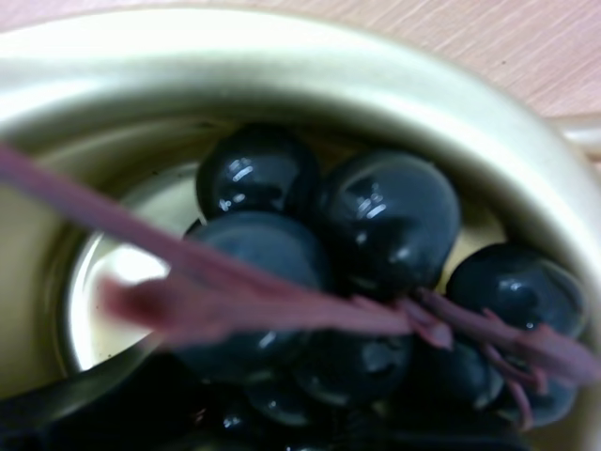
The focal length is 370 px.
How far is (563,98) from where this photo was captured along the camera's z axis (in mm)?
118

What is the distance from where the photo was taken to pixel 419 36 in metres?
0.110

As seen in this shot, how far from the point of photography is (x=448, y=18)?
0.357ft

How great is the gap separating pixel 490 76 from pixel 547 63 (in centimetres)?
1.8

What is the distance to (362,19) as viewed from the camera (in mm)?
107

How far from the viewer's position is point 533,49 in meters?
0.113

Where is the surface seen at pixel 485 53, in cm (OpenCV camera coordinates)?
(5.7, -5.5, 11.3)

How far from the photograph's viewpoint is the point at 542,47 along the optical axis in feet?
0.371

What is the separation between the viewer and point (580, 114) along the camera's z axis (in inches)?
4.73

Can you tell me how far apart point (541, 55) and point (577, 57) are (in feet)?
0.039

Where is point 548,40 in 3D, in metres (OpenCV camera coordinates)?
(0.077, -0.059, 0.113)

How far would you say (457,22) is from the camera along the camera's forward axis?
0.359 ft

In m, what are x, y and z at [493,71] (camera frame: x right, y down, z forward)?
(0.061, -0.050, 0.115)

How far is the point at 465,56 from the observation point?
0.113 meters
